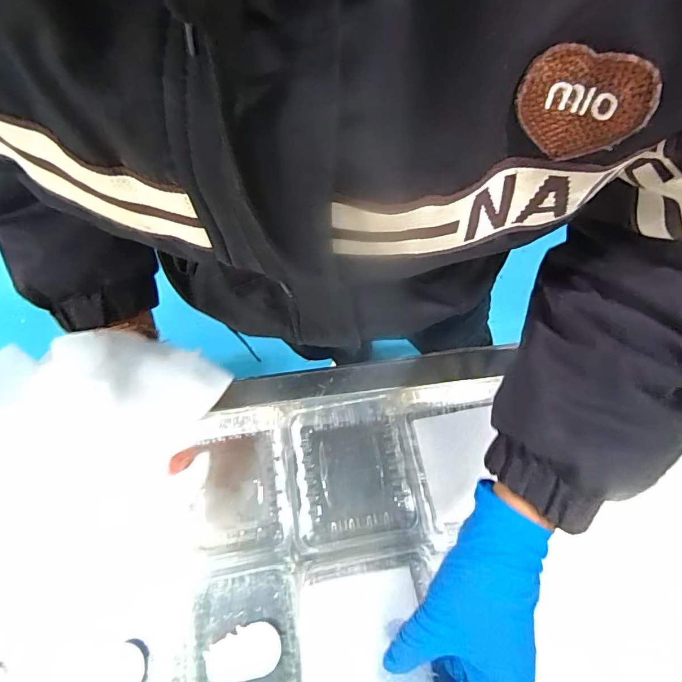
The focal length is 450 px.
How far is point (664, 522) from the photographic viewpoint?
42.9 centimetres

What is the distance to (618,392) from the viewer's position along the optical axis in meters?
0.24

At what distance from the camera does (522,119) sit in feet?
0.48

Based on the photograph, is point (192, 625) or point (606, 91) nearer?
point (606, 91)

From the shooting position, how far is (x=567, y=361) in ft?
0.86

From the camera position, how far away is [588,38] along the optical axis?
0.13 m

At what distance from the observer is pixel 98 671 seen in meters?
0.42

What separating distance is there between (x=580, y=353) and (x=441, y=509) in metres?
0.21

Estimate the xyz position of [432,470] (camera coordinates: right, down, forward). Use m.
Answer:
(0.087, 0.119, 0.428)

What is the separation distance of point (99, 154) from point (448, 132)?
0.397 feet

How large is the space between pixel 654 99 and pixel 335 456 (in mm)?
385

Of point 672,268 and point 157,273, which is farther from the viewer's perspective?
point 157,273

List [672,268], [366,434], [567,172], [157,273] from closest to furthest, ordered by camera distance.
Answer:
[567,172], [672,268], [157,273], [366,434]

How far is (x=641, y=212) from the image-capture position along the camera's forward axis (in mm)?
221

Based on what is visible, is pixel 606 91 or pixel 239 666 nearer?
pixel 606 91

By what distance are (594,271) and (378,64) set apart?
8.00 inches

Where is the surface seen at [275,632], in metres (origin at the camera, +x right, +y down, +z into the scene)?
(-0.055, 0.247, 0.407)

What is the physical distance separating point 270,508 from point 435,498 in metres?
0.15

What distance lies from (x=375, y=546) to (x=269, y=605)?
0.10m

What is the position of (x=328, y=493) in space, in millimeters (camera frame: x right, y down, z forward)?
(-11, 145, 443)

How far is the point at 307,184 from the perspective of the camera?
5.85 inches

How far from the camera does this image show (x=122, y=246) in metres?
0.36

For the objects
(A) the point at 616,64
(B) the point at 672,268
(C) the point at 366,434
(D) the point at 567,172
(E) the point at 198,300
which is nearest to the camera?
(A) the point at 616,64
